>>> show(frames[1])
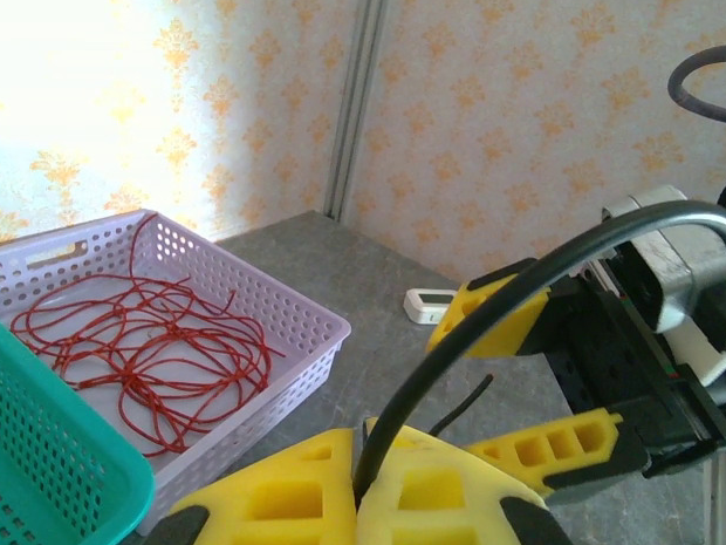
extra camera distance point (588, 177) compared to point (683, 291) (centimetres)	51
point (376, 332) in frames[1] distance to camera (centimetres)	62
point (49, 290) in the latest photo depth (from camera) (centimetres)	53
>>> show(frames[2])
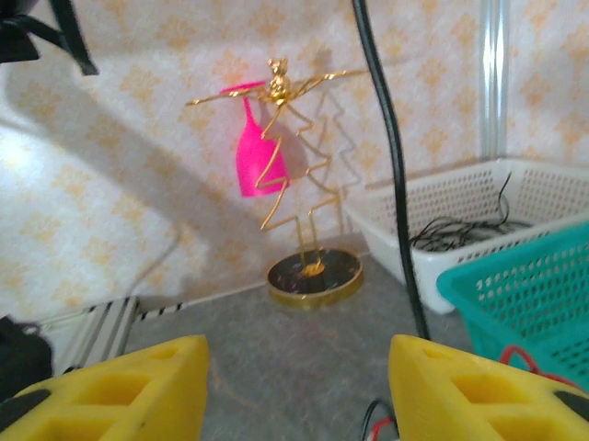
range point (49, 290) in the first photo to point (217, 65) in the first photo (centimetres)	34
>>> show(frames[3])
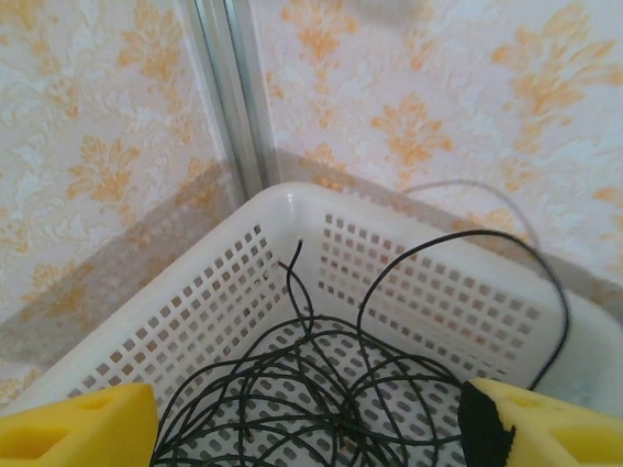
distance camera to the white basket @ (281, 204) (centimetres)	34
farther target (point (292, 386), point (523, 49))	point (292, 386)
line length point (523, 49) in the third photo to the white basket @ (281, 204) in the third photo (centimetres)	19
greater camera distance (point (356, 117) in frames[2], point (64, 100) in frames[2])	point (356, 117) in frames[2]
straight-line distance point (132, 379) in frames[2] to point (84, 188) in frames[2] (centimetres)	60
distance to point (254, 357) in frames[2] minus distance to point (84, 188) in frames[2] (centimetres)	-14
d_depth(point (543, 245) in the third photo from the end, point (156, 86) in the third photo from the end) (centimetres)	19
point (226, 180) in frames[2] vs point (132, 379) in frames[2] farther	point (226, 180) in frames[2]
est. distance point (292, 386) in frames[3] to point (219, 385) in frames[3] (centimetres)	6
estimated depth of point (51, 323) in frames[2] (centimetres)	60
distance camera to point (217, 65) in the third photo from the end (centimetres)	60
